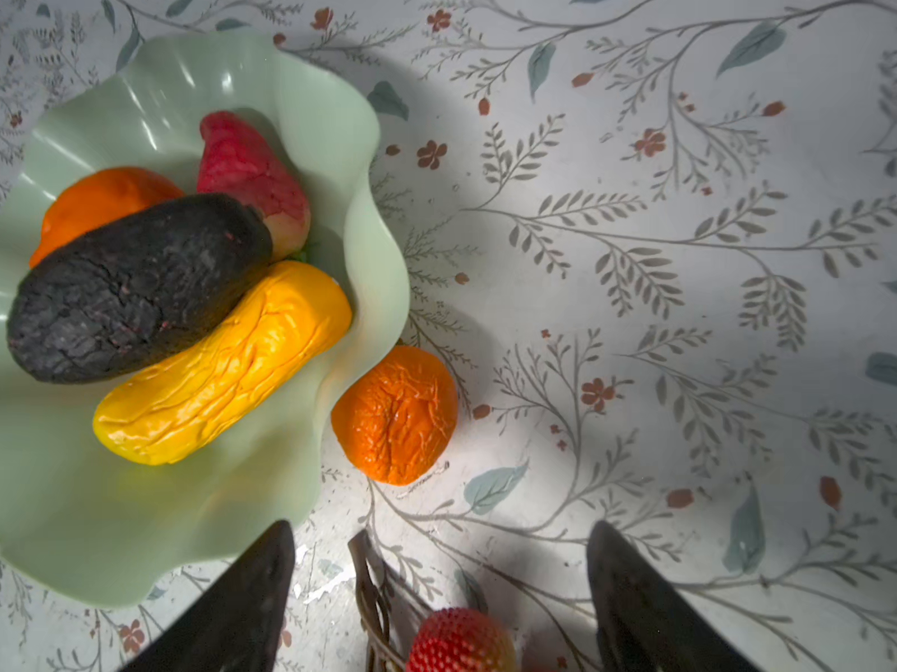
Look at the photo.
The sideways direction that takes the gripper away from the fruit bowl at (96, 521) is right.
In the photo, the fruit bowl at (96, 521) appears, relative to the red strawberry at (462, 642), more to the left.
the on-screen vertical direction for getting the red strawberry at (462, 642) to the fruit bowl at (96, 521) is up
